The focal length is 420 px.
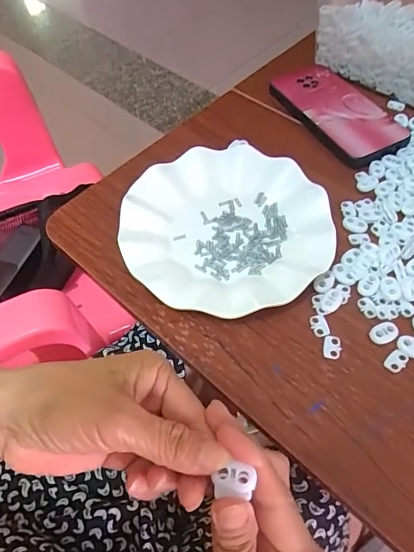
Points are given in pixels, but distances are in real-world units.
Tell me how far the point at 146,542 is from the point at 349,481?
0.177 m

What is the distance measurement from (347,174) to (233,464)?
0.325 m

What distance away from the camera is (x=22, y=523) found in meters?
0.364

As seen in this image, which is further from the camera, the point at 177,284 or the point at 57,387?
the point at 177,284

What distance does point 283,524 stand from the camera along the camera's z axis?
0.697 feet

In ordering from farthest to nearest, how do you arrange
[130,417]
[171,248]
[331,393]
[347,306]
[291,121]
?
1. [291,121]
2. [171,248]
3. [347,306]
4. [331,393]
5. [130,417]

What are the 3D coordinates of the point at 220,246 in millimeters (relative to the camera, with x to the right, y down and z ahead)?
(12, -27, 388)

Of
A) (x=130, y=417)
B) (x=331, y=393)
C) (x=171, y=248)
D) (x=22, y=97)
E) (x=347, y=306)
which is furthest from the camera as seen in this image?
(x=22, y=97)

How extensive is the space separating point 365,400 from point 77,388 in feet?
0.699

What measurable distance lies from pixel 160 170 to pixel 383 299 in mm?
240

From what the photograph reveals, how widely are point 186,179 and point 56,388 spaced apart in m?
0.274

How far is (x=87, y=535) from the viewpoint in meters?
0.357

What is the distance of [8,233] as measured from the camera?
2.287ft

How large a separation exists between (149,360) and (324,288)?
182mm

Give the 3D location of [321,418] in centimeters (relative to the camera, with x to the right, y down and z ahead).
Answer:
(8.3, 10.3, 30.8)

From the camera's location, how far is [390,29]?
21.29 inches

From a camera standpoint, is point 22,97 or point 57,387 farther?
point 22,97

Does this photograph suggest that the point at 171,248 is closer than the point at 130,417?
No

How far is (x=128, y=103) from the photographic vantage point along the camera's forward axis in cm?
136.3

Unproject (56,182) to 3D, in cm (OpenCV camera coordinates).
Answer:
(-27.5, -17.0, 77.3)

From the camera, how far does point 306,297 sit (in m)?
0.359

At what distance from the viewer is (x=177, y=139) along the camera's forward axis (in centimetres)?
50.3

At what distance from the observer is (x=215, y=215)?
40.8cm
